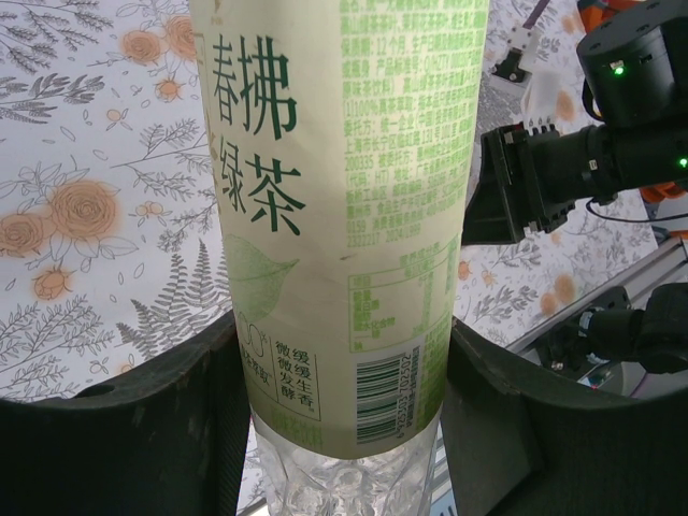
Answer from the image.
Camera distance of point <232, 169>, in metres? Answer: 0.074 metres
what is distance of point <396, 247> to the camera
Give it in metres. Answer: 0.073 metres
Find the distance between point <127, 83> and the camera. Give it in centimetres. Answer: 32.8 centimetres
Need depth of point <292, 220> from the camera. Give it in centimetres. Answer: 7.0 centimetres
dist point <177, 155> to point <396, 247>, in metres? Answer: 0.311 metres
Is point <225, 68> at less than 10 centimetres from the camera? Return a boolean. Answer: true
